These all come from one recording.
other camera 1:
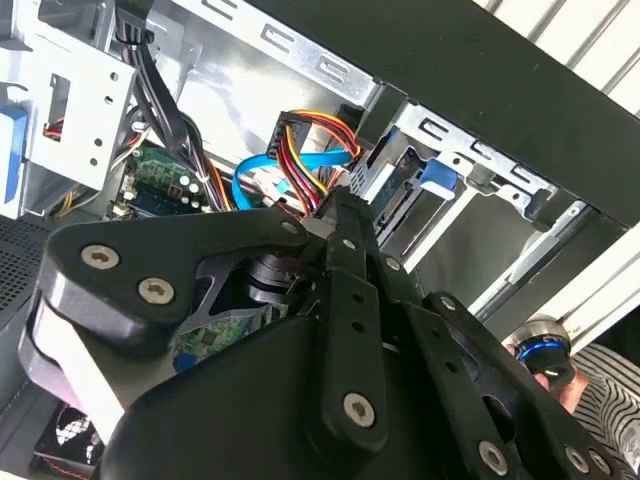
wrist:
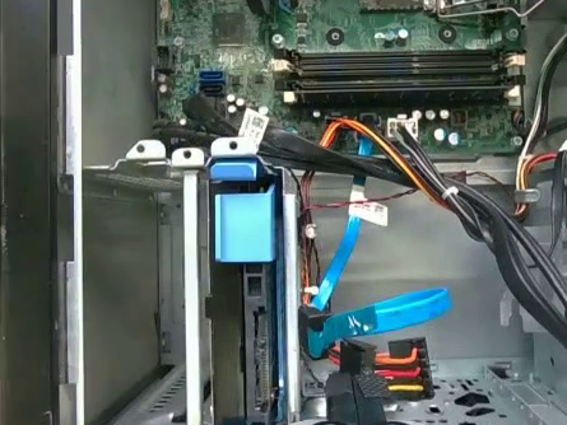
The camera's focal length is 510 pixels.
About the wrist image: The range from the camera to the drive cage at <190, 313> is 0.20 meters.
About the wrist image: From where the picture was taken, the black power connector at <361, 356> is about 0.17 meters away.
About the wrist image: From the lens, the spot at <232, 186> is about 0.20 meters away.
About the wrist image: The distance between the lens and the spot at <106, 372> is 0.26 meters.
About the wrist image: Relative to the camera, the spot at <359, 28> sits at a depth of 0.33 meters.
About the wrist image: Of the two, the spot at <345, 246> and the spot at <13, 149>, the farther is the spot at <345, 246>.
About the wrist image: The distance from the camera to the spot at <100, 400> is 0.24 meters.
